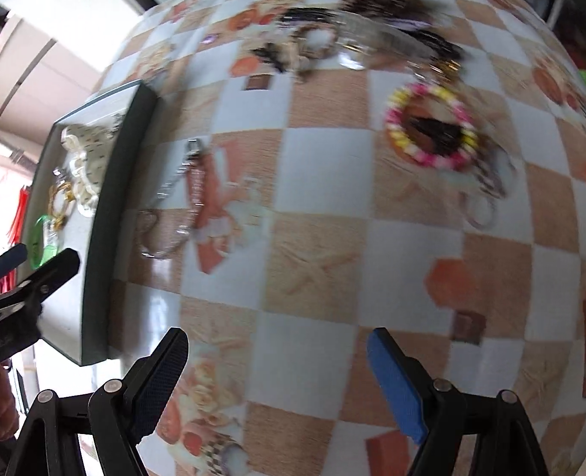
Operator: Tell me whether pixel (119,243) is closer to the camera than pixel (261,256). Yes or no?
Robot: No
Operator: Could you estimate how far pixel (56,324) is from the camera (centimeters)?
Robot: 21 cm
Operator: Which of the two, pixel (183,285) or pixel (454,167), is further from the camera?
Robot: Pixel (183,285)
